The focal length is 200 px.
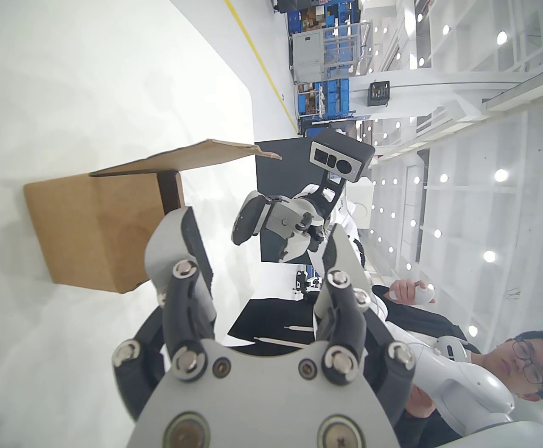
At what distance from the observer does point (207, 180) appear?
37.8 centimetres

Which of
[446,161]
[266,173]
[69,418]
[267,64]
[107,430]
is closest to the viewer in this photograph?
[69,418]

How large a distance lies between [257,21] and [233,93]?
130.04 inches

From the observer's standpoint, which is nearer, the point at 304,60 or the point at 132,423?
the point at 132,423

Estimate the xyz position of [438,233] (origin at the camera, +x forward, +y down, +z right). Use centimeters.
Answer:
(549.5, 19.7, 489.7)

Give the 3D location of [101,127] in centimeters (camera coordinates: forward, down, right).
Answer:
(19.2, -9.9, -16.3)

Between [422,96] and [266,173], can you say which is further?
[422,96]

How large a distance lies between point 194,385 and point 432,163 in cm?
789.2

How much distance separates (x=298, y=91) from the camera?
6.110 m

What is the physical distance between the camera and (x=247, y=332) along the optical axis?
81.9 cm

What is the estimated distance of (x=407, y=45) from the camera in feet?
16.819

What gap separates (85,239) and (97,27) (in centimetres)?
21.5

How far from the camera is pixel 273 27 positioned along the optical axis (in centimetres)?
346.3

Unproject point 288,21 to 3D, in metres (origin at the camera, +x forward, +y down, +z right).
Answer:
(4.607, -4.965, 0.571)

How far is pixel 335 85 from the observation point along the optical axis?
19.346 ft

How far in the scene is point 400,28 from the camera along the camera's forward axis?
16.984 feet

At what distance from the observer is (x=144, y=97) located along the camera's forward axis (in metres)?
0.239

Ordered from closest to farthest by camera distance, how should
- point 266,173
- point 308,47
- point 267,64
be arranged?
1. point 266,173
2. point 267,64
3. point 308,47

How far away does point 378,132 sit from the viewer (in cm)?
677.8

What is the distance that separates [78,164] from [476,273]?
684.4 centimetres

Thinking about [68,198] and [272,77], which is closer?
[68,198]

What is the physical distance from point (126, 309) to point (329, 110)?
7.376m

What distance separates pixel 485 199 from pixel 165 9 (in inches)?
261.37
